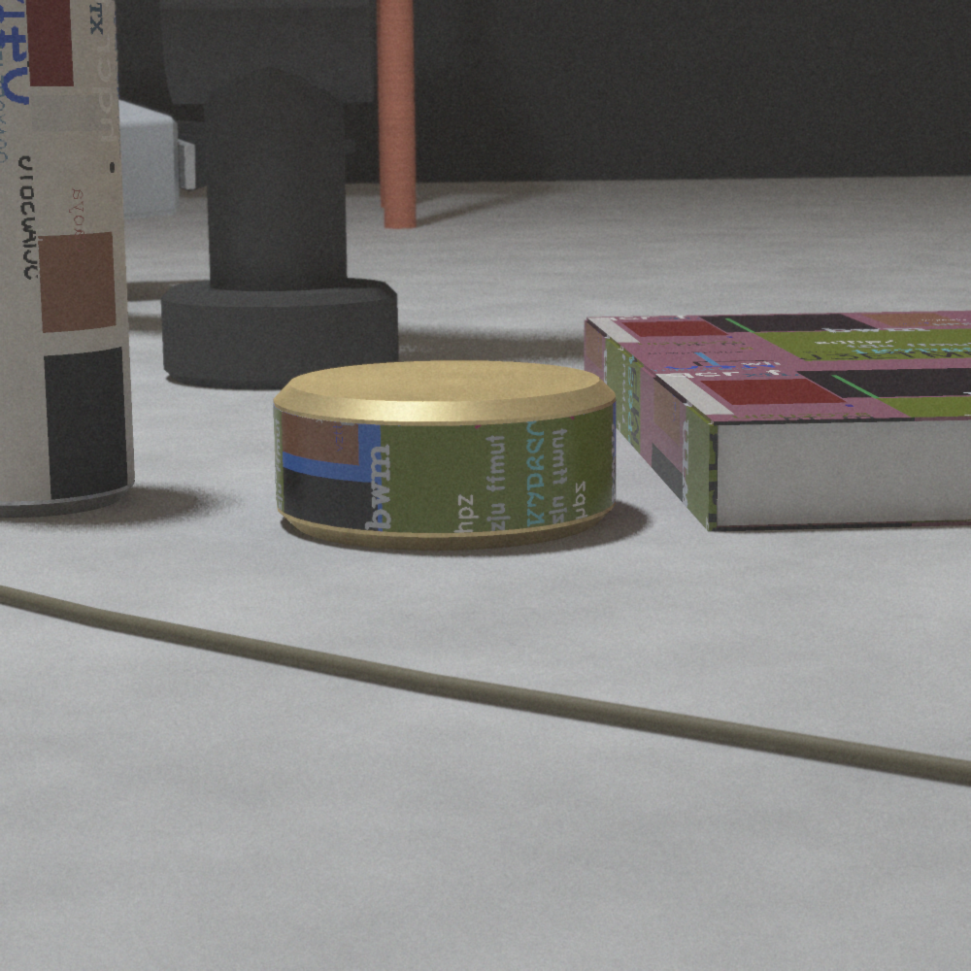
What is the distance between the spot at pixel (514, 308) and the can at (445, 453), measured point to point?
1) 1271 mm
2) 584 mm
Answer:
2) 584 mm
how far away is the can at (445, 453) from the camera in this shot
1) 460 mm
2) 956 mm
3) 1986 mm
Answer:
1) 460 mm
Estimate the distance that separates the spot at pixel (604, 37) and the spot at pixel (886, 771).
1) 2602 mm
2) 4229 mm
3) 1600 mm
Answer:
1) 2602 mm
Is the spot at pixel (561, 480) less than 600 mm out from the lens?
1) No
2) Yes
Answer:
2) Yes
Let me know the depth of the spot at pixel (514, 308).
1) 2649 mm
2) 649 mm
3) 1658 mm
4) 1038 mm
Answer:
4) 1038 mm
